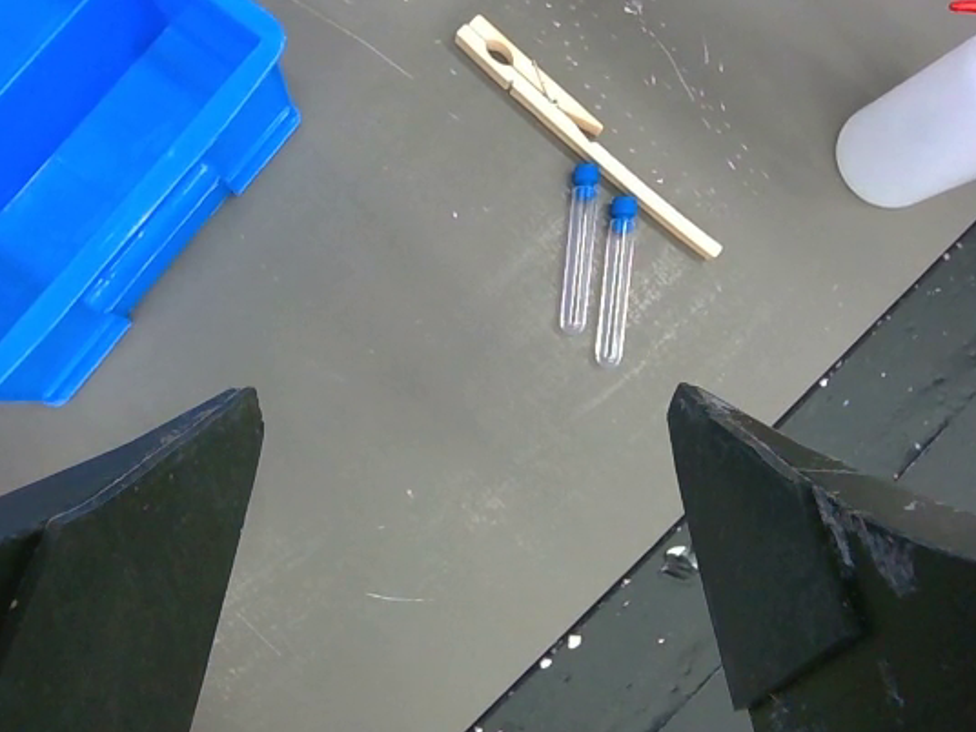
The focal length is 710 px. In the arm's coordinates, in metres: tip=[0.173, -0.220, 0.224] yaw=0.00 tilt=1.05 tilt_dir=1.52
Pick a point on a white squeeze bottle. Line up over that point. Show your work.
White squeeze bottle: pixel (951, 126)
Spot straight below the gripper: (432, 425)
Error right in the image ≈ 0.229 m
Error up in the image ≈ 0.129 m
Image right, in the arm's axes = (cos(yaw), sin(yaw)) = (cos(0.00), sin(0.00)) = (1.000, 0.000)
Image up, in the arm's axes = (-sin(yaw), cos(yaw)) = (0.000, 1.000)
Move = error right * image right + error up * image up = 0.229 * (1.000, 0.000) + 0.129 * (0.000, 1.000) = (0.229, 0.129) m
Target = tip + move = (0.173, -0.220) + (0.229, 0.129) = (0.402, -0.091) m
Length of the move = sqrt(0.229^2 + 0.129^2) = 0.263 m
Lined up already (within 0.02 m)? 0.263 >= 0.02, so no
